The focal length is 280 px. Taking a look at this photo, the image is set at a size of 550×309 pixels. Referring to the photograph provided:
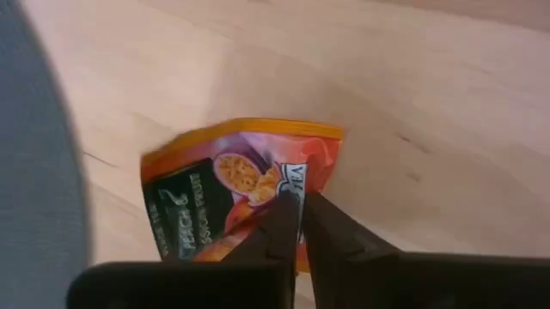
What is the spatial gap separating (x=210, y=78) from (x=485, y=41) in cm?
8.8

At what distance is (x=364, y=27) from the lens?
3.42 inches

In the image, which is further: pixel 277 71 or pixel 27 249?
pixel 27 249

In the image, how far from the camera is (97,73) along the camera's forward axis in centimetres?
11.3

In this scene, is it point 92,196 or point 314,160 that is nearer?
point 314,160

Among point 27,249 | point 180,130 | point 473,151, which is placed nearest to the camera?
point 473,151

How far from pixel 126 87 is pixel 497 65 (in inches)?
5.05

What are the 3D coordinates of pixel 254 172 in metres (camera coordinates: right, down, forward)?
(-0.007, 0.006, 0.108)

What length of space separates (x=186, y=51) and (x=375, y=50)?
66 mm

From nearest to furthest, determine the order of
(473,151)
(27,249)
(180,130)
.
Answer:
(473,151), (180,130), (27,249)

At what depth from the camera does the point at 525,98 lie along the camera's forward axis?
0.266 feet

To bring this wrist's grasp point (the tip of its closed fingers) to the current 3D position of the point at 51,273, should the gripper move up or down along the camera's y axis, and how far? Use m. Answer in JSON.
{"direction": "down", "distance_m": 0.043}

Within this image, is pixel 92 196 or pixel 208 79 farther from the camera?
pixel 92 196

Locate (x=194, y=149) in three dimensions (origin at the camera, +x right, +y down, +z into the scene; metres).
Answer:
(-0.031, -0.003, 0.112)

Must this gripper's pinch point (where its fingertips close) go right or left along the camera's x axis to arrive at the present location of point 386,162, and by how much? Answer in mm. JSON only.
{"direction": "right", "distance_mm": 28}

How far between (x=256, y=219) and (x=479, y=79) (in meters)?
0.09

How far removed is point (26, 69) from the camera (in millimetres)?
120

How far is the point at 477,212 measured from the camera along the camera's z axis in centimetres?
9.1

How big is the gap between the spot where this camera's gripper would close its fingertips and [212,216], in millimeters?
36

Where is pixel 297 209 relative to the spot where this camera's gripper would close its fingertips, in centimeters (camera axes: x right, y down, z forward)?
(-0.2, -0.2, -2.1)

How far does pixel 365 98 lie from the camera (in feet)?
0.30

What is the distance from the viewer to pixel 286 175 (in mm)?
105

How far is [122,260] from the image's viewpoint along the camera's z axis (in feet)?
0.44

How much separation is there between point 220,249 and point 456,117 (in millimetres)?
99

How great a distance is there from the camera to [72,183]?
0.422ft

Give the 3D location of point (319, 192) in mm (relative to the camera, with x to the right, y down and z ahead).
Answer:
(17, 13, 103)
